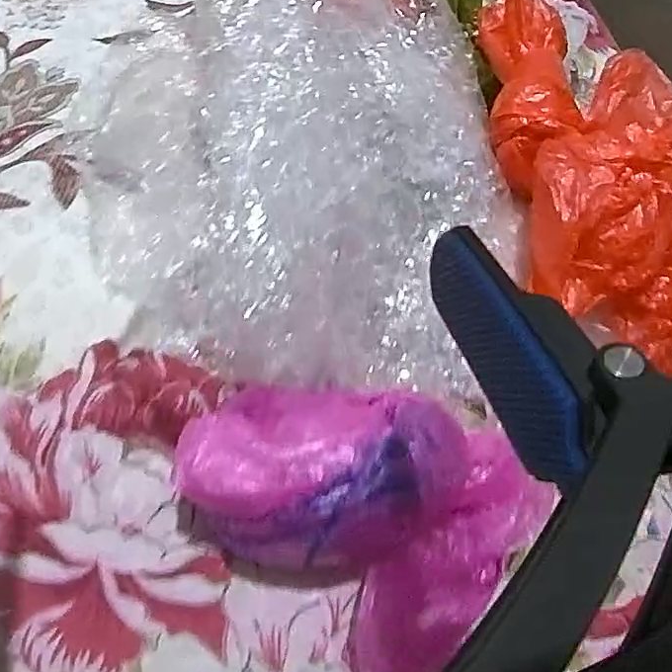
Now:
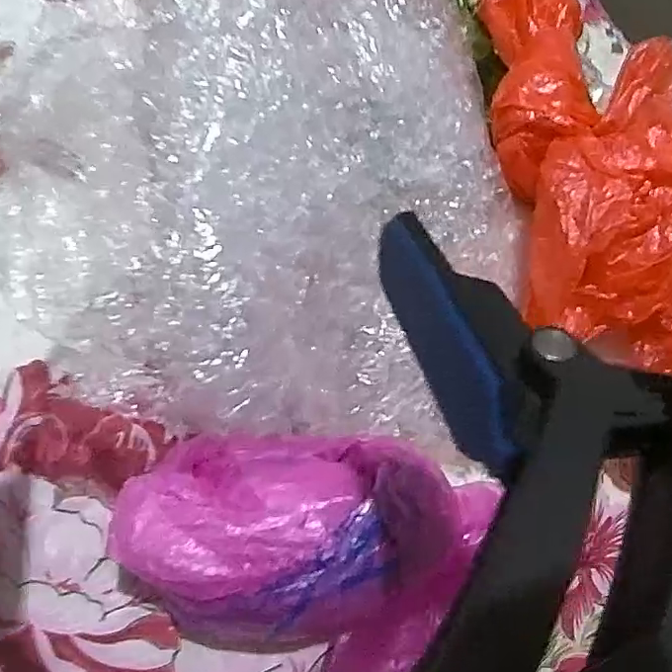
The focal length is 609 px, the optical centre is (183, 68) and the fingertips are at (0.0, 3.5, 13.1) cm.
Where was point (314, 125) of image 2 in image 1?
[339, 132]
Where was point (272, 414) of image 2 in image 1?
[309, 370]
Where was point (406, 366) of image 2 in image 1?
[423, 333]
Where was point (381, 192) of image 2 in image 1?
[396, 187]
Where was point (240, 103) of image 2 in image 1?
[278, 114]
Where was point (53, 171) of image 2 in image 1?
[119, 183]
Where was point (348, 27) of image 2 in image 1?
[366, 54]
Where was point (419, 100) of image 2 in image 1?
[427, 112]
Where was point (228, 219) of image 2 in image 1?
[271, 203]
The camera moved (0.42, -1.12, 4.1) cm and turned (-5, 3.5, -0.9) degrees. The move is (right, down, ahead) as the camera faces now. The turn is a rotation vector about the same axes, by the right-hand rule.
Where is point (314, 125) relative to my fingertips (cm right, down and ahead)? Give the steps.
In image 1: (339, 132)
Lens distortion: small
Without the rotation = (339, 132) rotated by (5, -3.5, 0.9) degrees = (299, 80)
Disparity in y = 80 - 125 = -45 px
Pixels from centre = 80 - 68 = 12 px
Depth = (focal length · move down - pixels from centre · move ahead) / disparity = (609 · (-1.12) - 12 · 4.1) / (-45) = (-682.08 - 49.2) / (-45) = -731.28 / (-45) = 16.3 cm
Right of the camera = (x - centre x) · depth / focal length = (314 - 183) · 16.3 / 609 = 3.5 cm
Down from the camera = (y - centre y) · depth / focal length = (125 - 68) · 16.3 / 609 = 1.5 cm
From the fingertips = (right, down, depth) - fingertips = (3.5, 1.5, 16.3) - (0.0, 3.5, 13.1) = (3.5, -2.0, 3.2) cm
Would the fingertips close on that exact spot? no
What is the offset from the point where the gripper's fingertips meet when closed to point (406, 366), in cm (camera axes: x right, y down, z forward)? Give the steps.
In image 1: (423, 333)
Lens distortion: noticeable, but triangulation still works here
Without the rotation = (423, 333) rotated by (5, -3.5, 0.9) degrees = (370, 270)
Disparity in y = 270 - 366 = -96 px
Pixels from centre = 270 - 68 = 202 px
Depth = (focal length · move down - pixels from centre · move ahead) / disparity = (609 · (-1.12) - 202 · 4.1) / (-96) = (-682.08 - 828.2) / (-96) = -1510.28 / (-96) = 15.7 cm
Right of the camera ≈ 6.7 cm
Down from the camera ≈ 8.9 cm
From the fingertips = (right, down, depth) - fingertips = (6.7, 8.9, 15.7) - (0.0, 3.5, 13.1) = (6.7, 5.4, 2.6) cm
Would the fingertips close on that exact spot? no
